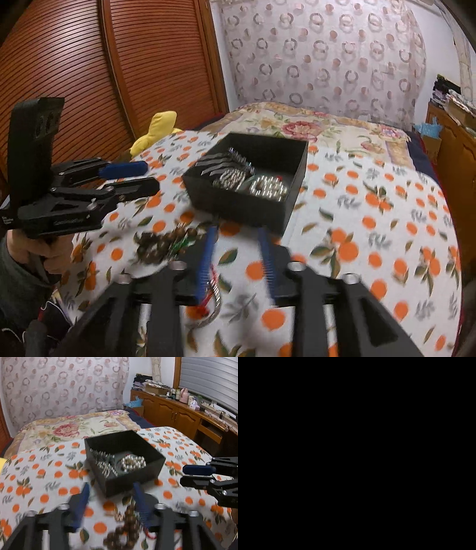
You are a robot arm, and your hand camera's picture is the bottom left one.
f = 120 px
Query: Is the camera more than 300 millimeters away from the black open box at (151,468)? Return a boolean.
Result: false
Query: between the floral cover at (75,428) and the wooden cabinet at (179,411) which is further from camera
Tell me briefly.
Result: The wooden cabinet lies farther out.
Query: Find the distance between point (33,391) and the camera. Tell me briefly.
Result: Looks like 1291 millimeters.
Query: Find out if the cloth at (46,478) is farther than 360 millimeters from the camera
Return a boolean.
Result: false
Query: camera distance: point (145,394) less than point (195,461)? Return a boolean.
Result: false
